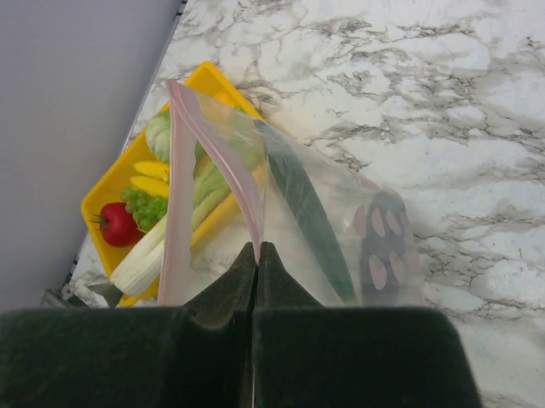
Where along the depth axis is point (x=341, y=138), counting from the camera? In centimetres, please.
I'd say 49.3 cm.
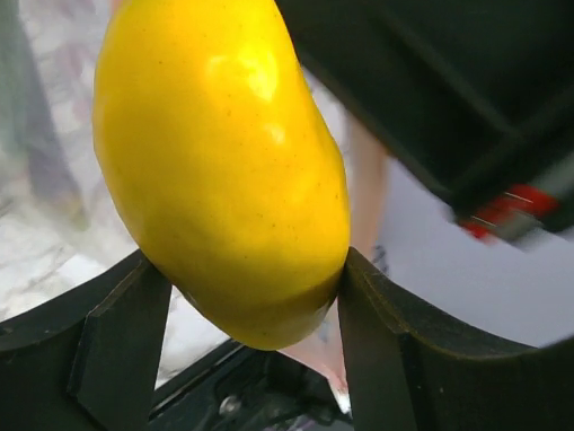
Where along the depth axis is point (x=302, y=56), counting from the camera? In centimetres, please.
I'd say 11.7 cm.
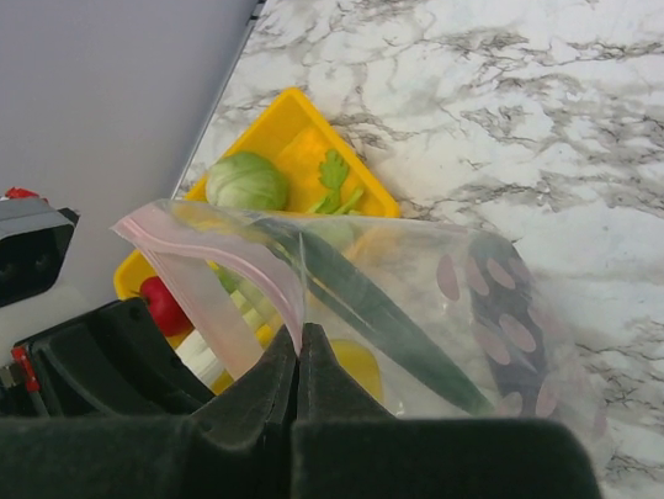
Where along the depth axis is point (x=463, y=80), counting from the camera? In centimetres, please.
I'd say 55.9 cm.
